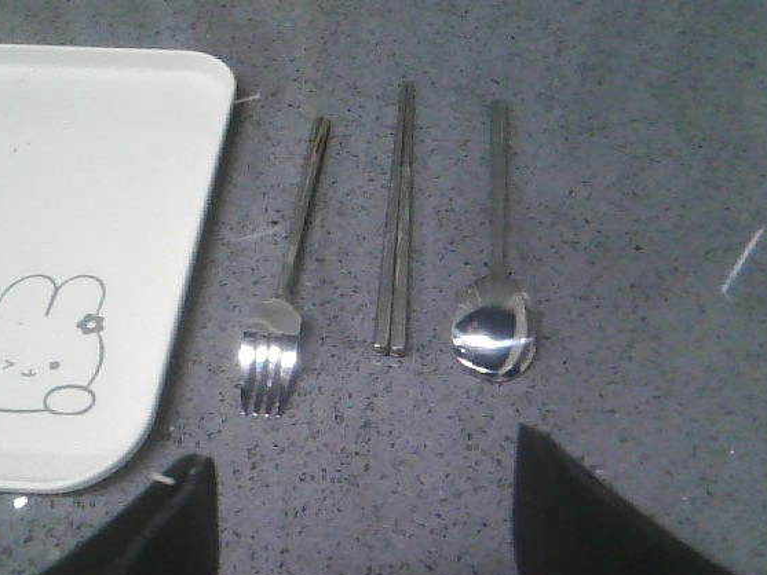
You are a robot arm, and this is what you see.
Do you need to move left to be aligned with the fork at (281, 310)? (Y/N) Y
What is the remaining forward travel for the fingers to reach the fork at (281, 310), in centimeters? about 18.4 cm
